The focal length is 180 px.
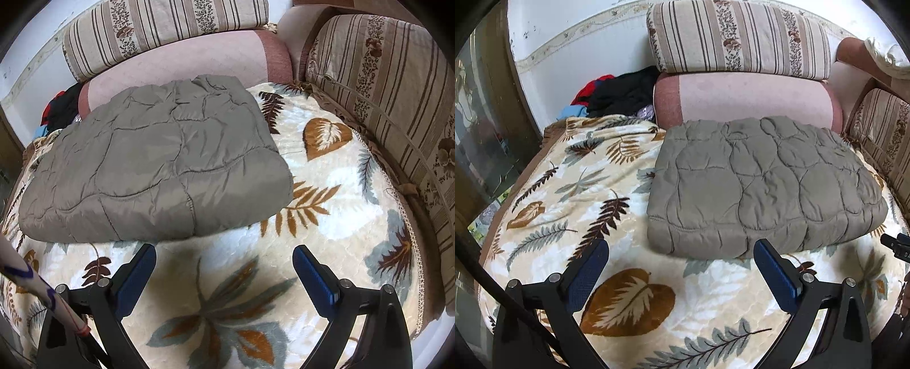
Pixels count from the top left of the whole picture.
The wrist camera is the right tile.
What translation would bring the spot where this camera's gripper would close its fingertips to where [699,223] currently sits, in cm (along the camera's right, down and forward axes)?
(2.2, 0.7, 8.1)

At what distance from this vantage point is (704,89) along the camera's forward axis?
0.52m

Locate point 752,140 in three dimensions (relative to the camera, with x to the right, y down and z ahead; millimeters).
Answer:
(131, -91, 297)

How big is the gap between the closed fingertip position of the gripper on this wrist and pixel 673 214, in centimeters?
9.7

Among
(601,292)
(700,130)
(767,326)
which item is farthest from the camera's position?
(700,130)

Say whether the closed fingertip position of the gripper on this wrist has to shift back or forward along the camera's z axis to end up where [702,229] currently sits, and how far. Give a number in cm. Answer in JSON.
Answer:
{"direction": "forward", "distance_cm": 7.5}

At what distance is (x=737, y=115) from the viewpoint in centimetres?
54.4

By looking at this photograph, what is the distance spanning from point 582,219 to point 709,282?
0.29 meters

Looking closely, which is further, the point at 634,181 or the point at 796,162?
the point at 634,181

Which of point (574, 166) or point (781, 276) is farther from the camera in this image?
point (574, 166)

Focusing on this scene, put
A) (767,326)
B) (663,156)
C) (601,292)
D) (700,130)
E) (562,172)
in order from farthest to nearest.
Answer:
(562,172)
(700,130)
(663,156)
(601,292)
(767,326)

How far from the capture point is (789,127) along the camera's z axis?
1.045ft

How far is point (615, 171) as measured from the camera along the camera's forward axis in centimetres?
43.9

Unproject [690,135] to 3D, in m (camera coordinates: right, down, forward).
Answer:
(0.018, -0.110, 0.343)

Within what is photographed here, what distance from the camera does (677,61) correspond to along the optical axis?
0.48 m

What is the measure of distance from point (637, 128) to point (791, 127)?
18.60 inches

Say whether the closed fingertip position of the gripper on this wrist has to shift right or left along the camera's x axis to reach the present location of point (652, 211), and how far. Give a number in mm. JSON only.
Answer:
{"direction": "left", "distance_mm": 40}

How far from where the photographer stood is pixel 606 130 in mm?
555

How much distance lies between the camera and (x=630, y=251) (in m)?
0.29

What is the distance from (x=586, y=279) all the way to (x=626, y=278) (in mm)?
208

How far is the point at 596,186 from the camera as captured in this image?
0.39m

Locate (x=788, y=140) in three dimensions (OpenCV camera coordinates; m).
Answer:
(0.206, -0.095, 0.281)

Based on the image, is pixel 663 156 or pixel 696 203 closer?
pixel 696 203

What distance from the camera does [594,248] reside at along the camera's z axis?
0.09 meters

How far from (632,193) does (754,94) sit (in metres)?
0.51

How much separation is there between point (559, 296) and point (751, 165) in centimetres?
27.6

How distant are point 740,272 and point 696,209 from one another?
13.4cm
